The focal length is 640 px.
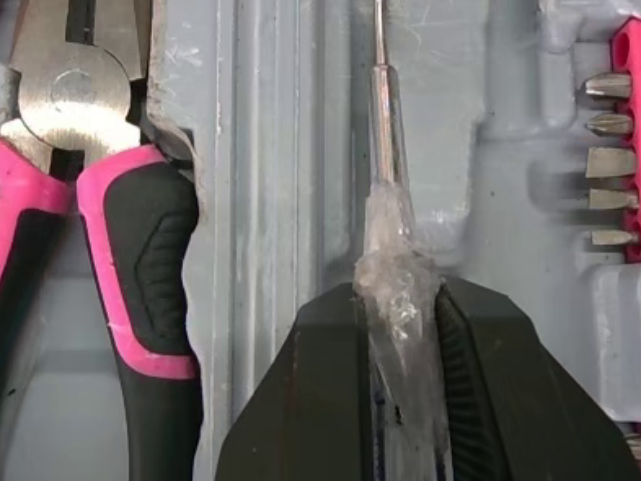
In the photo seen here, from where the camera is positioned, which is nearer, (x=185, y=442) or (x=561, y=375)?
(x=561, y=375)

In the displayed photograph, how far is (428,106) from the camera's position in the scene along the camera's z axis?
0.120 m

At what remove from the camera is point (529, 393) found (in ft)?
0.223

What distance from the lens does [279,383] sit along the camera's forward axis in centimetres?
7.6

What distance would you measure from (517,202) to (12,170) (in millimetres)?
98

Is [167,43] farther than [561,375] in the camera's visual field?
Yes

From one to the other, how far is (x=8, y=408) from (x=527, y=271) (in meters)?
0.105

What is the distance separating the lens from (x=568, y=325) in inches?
4.81

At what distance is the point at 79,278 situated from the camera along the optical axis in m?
0.131

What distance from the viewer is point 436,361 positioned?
9.1 centimetres

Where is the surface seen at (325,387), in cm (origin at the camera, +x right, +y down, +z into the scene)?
(0.1, 1.6, 7.0)

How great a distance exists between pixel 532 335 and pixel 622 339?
0.151 ft

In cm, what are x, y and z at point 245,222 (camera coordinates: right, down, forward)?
(-1.4, -0.3, 11.7)

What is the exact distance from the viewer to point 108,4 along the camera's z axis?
0.129 m

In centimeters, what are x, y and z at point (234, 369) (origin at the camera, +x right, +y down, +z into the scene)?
(-1.5, 2.3, 11.4)

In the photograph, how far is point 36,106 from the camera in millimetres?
127

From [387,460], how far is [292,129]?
60mm

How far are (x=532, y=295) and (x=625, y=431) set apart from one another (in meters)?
0.030

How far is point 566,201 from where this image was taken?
127 millimetres
